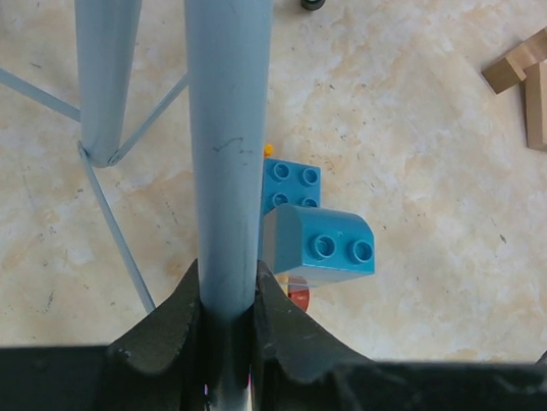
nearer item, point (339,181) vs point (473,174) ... point (339,181)
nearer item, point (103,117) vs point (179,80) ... point (103,117)
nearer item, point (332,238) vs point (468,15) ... point (332,238)
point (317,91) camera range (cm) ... 33.7
